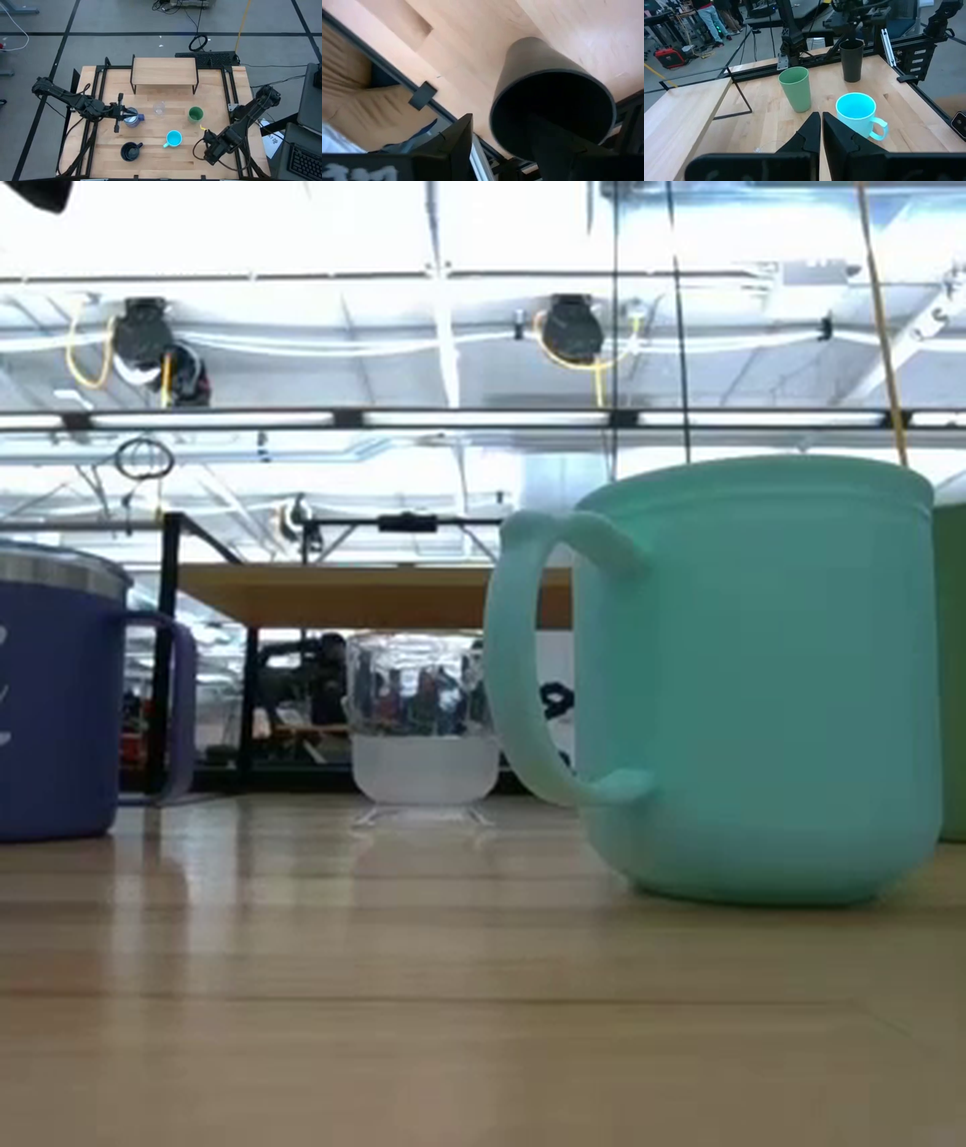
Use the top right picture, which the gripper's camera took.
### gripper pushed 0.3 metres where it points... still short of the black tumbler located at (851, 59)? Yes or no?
yes

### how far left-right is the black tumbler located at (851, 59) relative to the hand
For the black tumbler located at (851, 59): 0.132 metres right.

